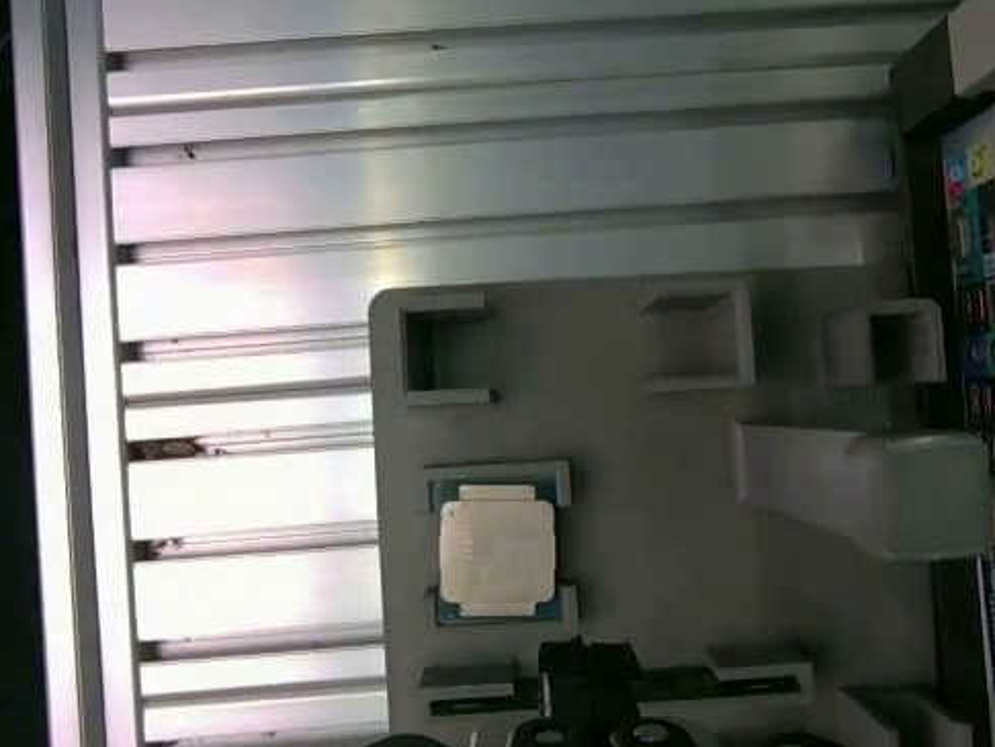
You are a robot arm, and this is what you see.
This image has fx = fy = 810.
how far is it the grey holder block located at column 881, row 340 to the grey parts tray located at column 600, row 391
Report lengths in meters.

Approximately 0.109 m

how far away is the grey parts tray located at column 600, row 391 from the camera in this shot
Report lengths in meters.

Approximately 0.320 m

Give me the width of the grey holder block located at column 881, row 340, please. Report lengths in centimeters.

Approximately 4.3 cm

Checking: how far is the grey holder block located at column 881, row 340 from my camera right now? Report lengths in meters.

Approximately 0.310 m

